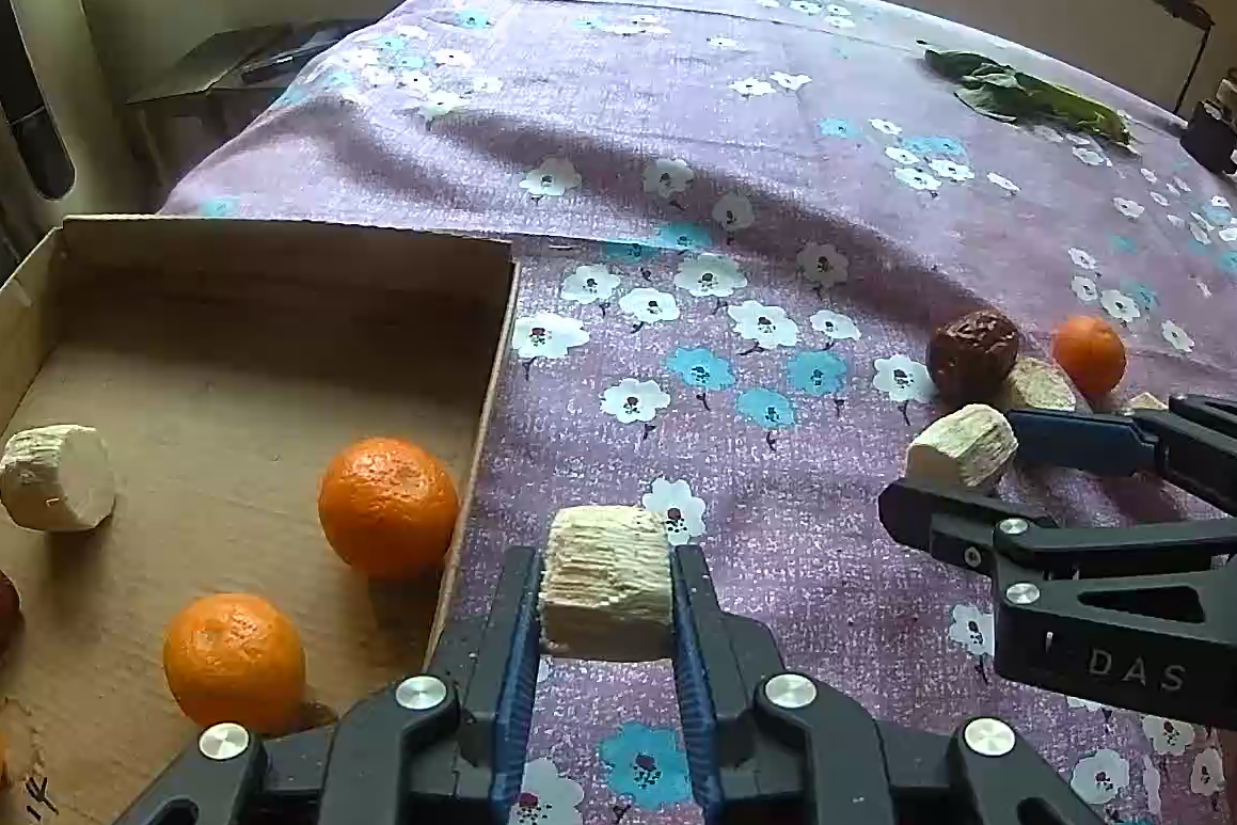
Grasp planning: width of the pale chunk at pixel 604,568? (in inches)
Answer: 0.8 in
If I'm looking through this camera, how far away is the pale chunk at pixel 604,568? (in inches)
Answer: 4.1 in
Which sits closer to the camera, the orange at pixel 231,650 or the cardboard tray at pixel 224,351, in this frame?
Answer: the orange
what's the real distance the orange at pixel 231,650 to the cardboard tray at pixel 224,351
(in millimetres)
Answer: 124 mm
